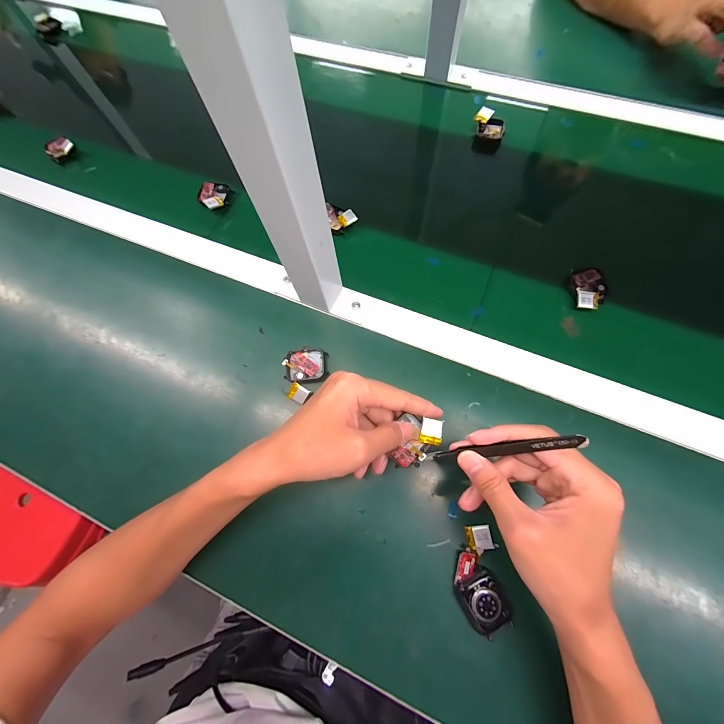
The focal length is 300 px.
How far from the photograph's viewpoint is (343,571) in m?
0.287

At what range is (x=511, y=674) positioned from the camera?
25.5 centimetres

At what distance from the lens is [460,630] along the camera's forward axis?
26.6cm

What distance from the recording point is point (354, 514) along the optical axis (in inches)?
11.71

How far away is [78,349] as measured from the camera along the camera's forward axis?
1.216 feet

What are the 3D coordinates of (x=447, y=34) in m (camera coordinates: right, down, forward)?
(0.122, -0.466, 0.432)

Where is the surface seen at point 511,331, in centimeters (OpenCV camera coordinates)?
(17.0, -3.5, 34.5)

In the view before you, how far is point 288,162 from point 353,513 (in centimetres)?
29.6

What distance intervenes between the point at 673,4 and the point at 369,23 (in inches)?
17.84

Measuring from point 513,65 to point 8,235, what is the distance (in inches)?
32.14

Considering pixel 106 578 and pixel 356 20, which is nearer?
pixel 106 578

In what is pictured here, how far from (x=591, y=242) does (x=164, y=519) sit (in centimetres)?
141.9

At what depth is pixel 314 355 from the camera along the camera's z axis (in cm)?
34.6

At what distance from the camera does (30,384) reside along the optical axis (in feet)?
1.181

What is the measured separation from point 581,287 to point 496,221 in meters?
0.818

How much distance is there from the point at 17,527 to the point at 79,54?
1.325 meters

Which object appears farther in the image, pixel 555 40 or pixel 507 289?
pixel 555 40

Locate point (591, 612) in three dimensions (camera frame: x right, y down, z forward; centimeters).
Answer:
(13.7, 15.0, 18.2)

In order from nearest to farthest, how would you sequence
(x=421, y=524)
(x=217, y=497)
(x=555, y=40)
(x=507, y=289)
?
(x=217, y=497) → (x=421, y=524) → (x=507, y=289) → (x=555, y=40)

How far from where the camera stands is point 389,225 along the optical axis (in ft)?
2.895

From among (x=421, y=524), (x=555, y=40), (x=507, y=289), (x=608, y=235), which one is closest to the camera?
(x=421, y=524)

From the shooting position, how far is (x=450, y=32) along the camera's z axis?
430mm

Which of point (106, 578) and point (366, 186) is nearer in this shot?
point (106, 578)
